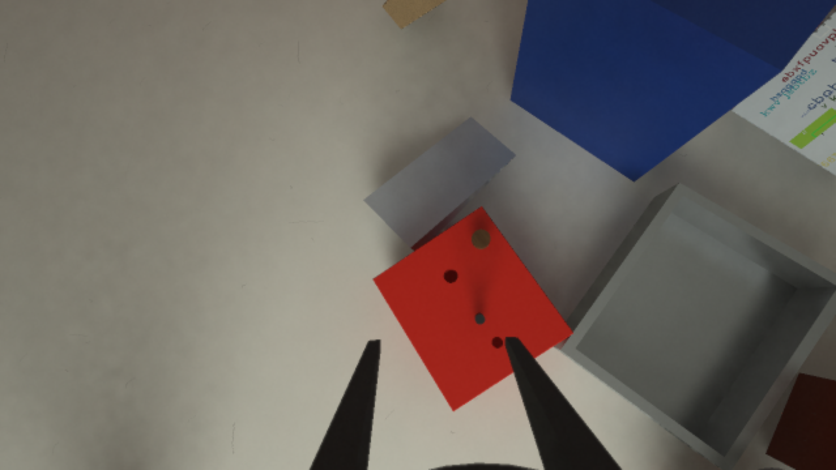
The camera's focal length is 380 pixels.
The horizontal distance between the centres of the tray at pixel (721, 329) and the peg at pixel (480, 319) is 12.8 cm.
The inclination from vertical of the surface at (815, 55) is 47°.
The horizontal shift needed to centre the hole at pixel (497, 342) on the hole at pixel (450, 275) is 4.5 cm.
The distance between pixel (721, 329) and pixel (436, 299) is 18.5 cm.
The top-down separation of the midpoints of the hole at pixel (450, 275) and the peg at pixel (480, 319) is 2.9 cm.
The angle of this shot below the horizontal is 77°.
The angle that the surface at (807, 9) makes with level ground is 0°.
